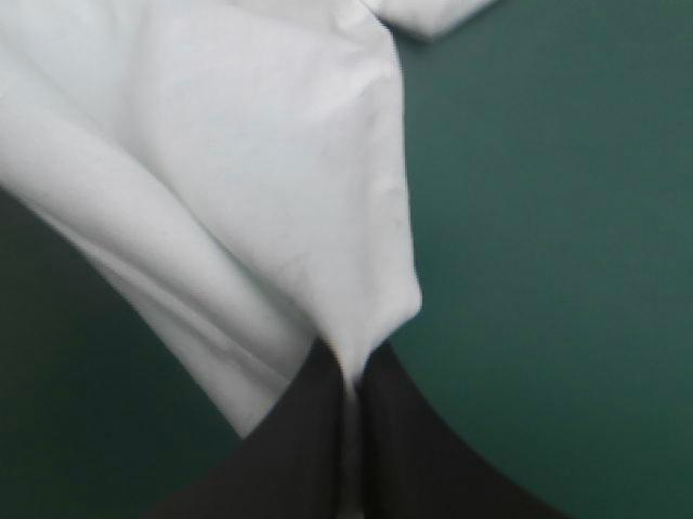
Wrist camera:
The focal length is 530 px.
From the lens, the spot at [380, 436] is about 8 cm away.
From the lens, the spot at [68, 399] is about 27 cm away.
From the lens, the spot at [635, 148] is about 25 cm away.
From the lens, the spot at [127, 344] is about 26 cm away.
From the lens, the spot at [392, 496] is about 6 cm away.
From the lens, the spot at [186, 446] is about 27 cm away.
